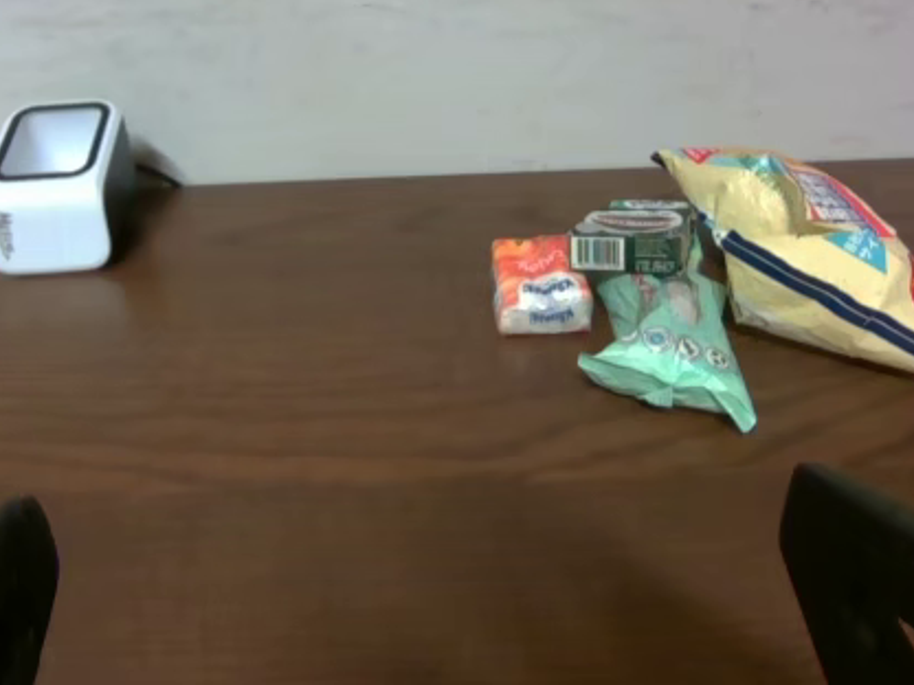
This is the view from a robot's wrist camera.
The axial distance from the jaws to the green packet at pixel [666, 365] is 22.1 cm.
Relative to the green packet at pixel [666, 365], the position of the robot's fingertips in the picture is lower.
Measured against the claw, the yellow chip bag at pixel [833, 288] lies right.
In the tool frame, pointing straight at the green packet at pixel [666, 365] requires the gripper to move down.
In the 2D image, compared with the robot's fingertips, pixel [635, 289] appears higher.
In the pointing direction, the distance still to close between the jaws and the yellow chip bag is 24.6 cm.
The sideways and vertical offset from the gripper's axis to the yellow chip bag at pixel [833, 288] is 21.1 cm to the right and 7.4 cm down.
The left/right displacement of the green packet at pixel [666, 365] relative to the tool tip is 12.5 cm to the right.
